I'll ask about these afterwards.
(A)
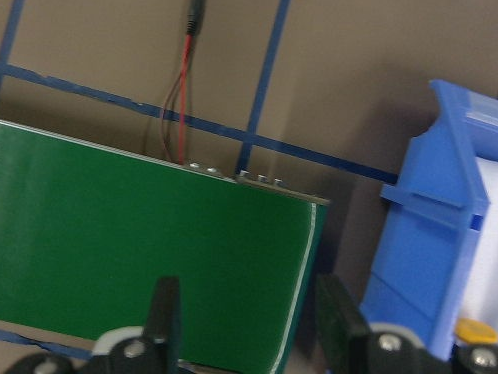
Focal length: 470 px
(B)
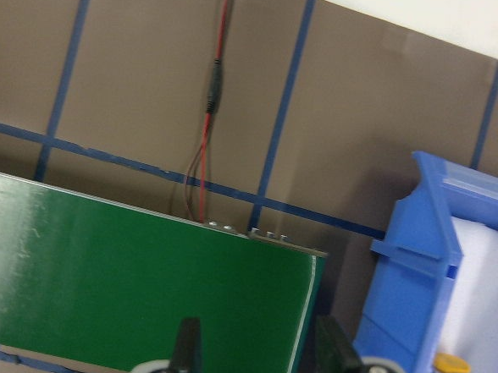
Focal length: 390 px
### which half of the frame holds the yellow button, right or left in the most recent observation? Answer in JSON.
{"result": "right"}

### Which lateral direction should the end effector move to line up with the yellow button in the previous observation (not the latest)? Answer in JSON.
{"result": "right"}

